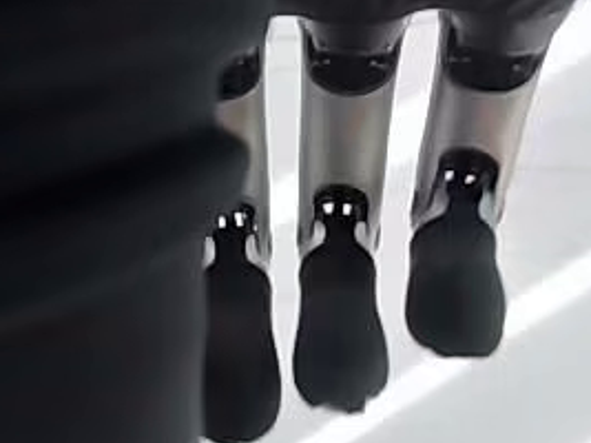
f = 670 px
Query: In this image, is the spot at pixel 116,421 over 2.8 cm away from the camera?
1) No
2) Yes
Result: 2) Yes
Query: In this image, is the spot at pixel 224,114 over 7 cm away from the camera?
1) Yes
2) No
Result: 1) Yes
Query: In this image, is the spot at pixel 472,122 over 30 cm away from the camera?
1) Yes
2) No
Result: 2) No
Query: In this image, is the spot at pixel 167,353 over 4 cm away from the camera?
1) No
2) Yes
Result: 2) Yes
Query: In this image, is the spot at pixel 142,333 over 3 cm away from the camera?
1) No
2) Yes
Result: 2) Yes
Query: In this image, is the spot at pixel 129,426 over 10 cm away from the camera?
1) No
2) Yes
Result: 1) No
